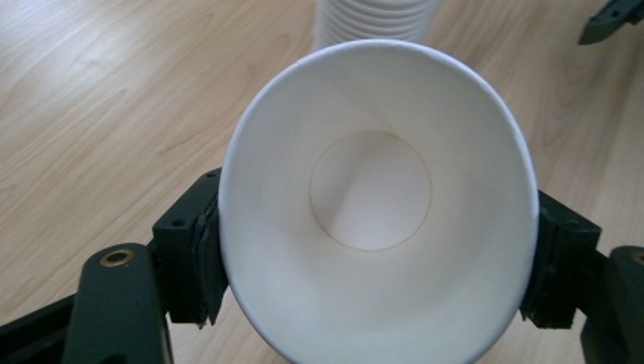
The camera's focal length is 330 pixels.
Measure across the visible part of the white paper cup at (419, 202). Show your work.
Actual span ≈ 7.4 cm
Opposite edges: (219, 202), (536, 202)
Span in pixels = 536 − 219 = 317 px
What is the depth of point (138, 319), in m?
0.052
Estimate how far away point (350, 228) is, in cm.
13.0
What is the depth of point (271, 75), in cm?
25.5
